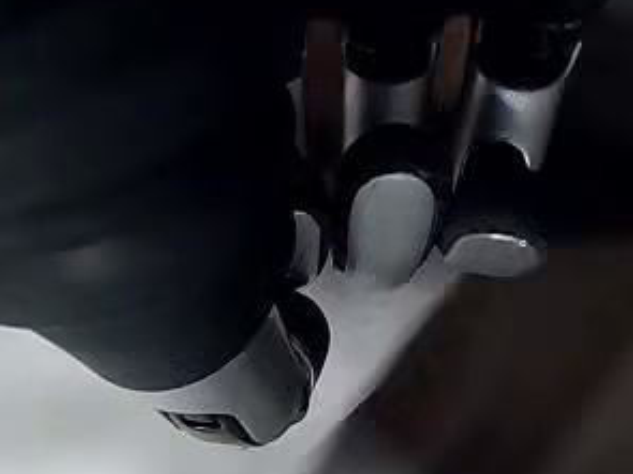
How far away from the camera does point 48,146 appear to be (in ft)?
0.164

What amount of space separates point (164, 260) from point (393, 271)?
0.208 ft

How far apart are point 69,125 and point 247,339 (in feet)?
0.110

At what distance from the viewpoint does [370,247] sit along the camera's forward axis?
0.111m

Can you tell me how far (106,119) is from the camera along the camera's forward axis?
0.051 meters

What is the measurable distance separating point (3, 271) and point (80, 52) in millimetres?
22

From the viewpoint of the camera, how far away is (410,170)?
0.336 ft

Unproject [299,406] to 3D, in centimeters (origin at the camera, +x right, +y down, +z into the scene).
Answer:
(-0.3, 2.7, 10.1)

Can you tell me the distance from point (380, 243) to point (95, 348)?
0.056 metres

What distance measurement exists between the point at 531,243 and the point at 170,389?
2.59 inches

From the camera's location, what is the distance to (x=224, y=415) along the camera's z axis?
3.35 inches

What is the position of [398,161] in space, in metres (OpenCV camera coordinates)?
(0.012, -0.011, 0.103)

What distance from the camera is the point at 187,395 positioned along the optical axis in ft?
0.249

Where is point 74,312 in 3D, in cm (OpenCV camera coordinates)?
(-2.3, 0.7, 6.1)

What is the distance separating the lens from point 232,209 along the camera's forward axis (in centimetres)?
6.2

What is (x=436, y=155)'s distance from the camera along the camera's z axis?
10.9 cm

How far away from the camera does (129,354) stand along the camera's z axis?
2.65 inches
